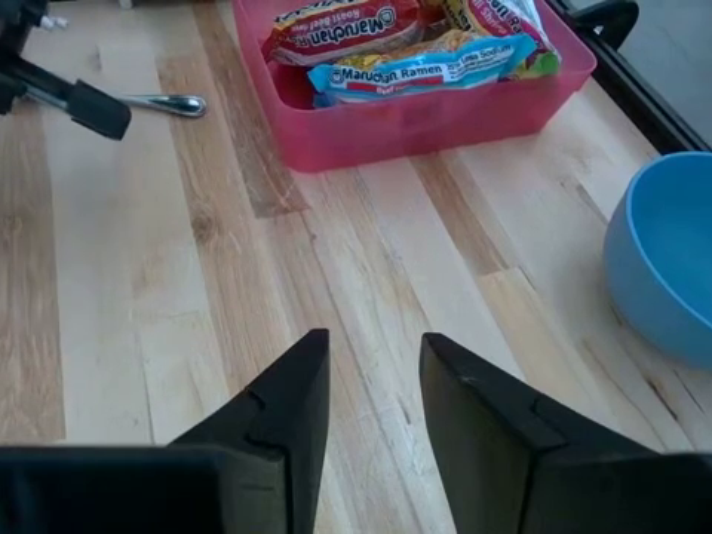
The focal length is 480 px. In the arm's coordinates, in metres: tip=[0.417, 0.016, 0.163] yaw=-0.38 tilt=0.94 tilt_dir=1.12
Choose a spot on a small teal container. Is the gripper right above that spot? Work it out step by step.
Small teal container: pixel (706, 236)
Where the gripper would land: (322, 485)
Error right in the image ≈ 0.271 m
Error up in the image ≈ 0.162 m
Image right, in the arm's axes = (cos(yaw), sin(yaw)) = (cos(-0.38), sin(-0.38)) = (0.929, -0.371)
Image up, in the arm's axes = (-sin(yaw), cos(yaw)) = (0.371, 0.929)
Move = error right × image right + error up × image up = 0.271 × (0.929, -0.371) + 0.162 × (0.371, 0.929) = (0.312, 0.050) m
Goal = tip + move = (0.417, 0.016) + (0.312, 0.050) = (0.729, 0.066) m
Length of the move = √(0.312² + 0.050²) = 0.316 m
Lined up (within 0.02 m)? 0.316 ≥ 0.02, so no
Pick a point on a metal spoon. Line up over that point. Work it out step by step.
Metal spoon: pixel (181, 104)
Where the gripper would land: (322, 485)
Error right in the image ≈ -0.117 m
Error up in the image ≈ 0.276 m
Image right, in the arm's axes = (cos(yaw), sin(yaw)) = (cos(-0.38), sin(-0.38)) = (0.929, -0.371)
Image up, in the arm's axes = (-sin(yaw), cos(yaw)) = (0.371, 0.929)
Move = error right × image right + error up × image up = -0.117 × (0.929, -0.371) + 0.276 × (0.371, 0.929) = (-0.006, 0.300) m
Goal = tip + move = (0.417, 0.016) + (-0.006, 0.300) = (0.411, 0.316) m
Length of the move = √((-0.006)² + 0.300²) = 0.300 m
Lined up before the move (within 0.02 m)? 0.300 ≥ 0.02, so no
